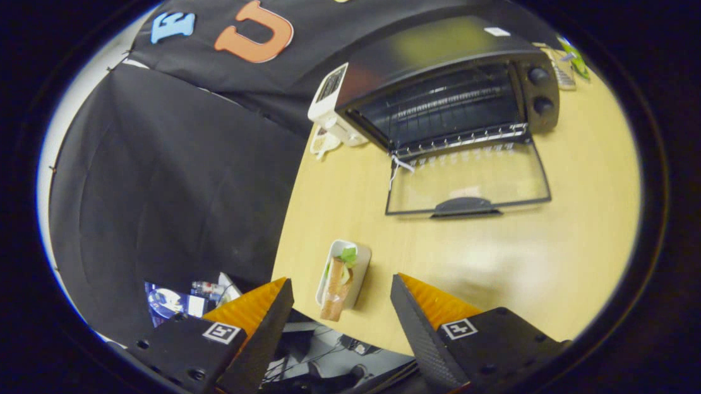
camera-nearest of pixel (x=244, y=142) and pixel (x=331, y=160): Pixel (x=331, y=160)
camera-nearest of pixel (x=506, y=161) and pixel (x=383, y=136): Pixel (x=506, y=161)
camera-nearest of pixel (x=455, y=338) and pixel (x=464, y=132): Pixel (x=455, y=338)
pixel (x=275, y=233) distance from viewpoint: 101.0 centimetres
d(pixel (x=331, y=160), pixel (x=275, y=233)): 64.5 centimetres
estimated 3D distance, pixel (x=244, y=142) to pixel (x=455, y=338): 102.6 centimetres
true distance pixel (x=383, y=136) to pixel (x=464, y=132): 14.5 centimetres
